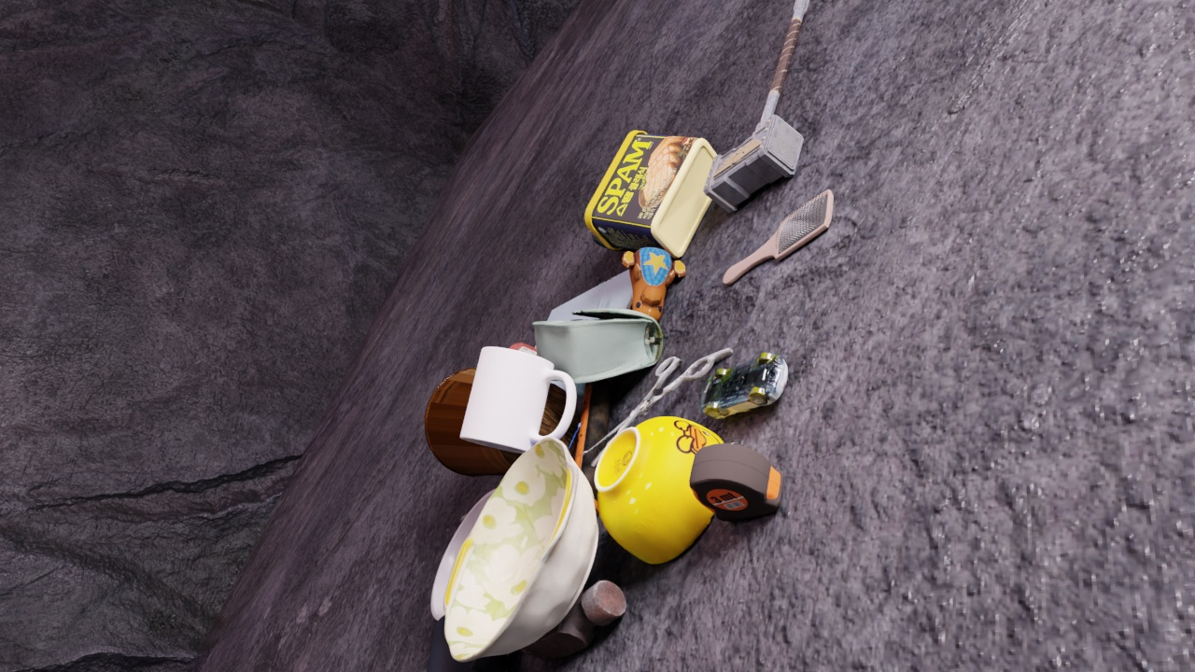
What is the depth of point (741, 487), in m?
0.575
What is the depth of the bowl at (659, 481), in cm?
68.0
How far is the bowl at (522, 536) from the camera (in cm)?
69.8
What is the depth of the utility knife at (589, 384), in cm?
100.4
